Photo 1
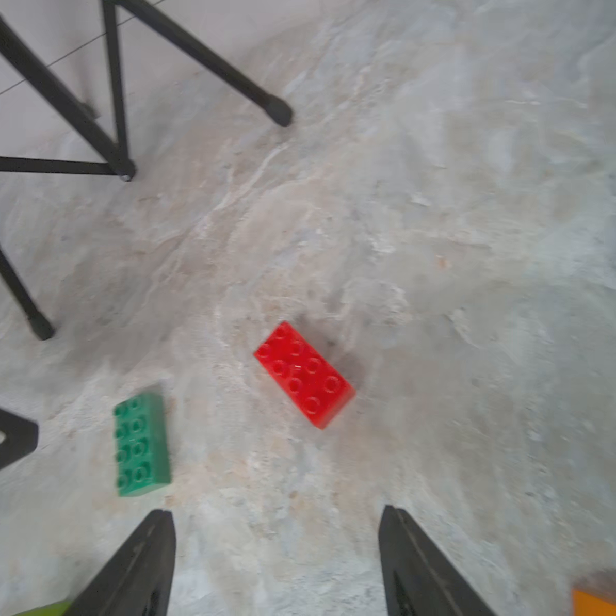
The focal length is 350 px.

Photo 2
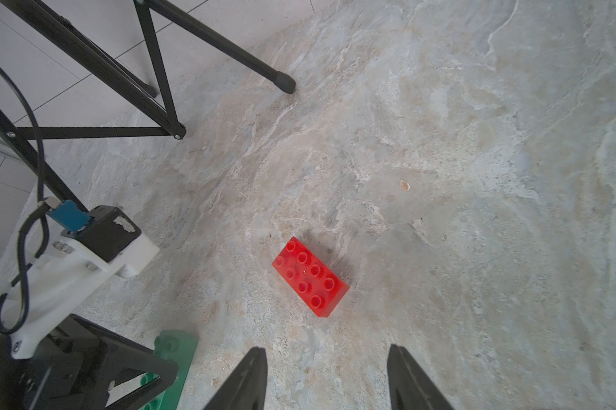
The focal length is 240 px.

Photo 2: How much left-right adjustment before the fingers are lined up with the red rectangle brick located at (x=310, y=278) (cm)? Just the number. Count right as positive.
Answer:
-1.4
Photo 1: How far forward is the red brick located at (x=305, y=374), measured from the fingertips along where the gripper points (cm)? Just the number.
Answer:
11.9
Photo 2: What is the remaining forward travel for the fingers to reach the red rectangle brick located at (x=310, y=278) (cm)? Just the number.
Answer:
9.3
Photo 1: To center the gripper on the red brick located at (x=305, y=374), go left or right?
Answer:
right
